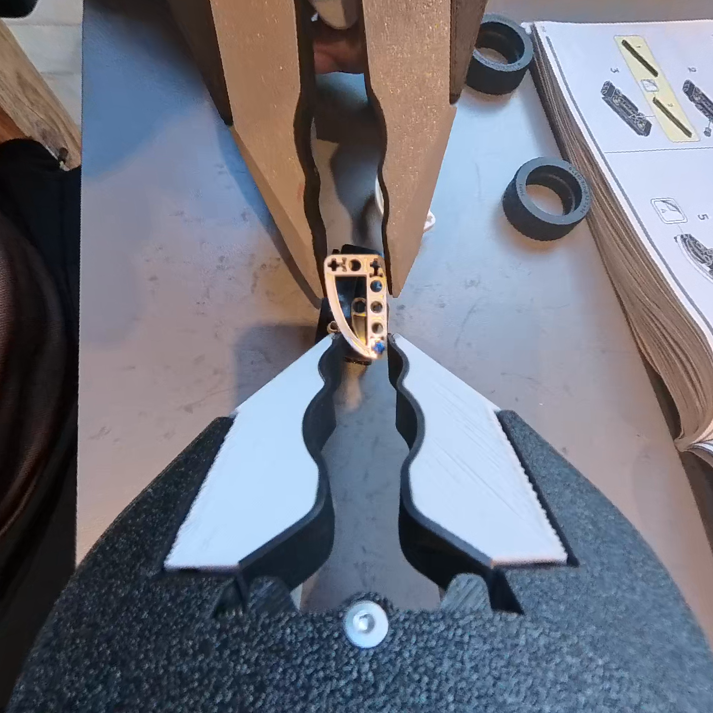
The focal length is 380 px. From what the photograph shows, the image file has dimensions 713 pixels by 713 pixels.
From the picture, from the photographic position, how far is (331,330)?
0.17 m

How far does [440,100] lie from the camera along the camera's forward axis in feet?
0.40

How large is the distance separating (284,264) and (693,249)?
0.652 feet

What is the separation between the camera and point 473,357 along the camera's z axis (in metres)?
0.19

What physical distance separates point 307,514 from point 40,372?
0.24 m

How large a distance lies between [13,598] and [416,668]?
27.3 centimetres

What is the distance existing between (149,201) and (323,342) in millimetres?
132

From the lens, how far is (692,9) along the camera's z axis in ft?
0.90

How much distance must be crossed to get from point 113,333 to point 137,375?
0.02 m

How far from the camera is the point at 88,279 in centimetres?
18.0

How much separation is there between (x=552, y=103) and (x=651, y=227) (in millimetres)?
97

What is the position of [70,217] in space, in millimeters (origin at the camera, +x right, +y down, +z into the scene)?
(-209, -100, 296)

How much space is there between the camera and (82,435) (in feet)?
0.53

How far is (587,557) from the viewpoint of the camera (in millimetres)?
61

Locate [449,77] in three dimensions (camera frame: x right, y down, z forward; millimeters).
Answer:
(28, -82, 118)

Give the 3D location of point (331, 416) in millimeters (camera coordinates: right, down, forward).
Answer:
(-8, 20, 125)

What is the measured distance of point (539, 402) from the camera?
0.595 ft

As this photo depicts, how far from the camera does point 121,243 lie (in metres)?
0.19
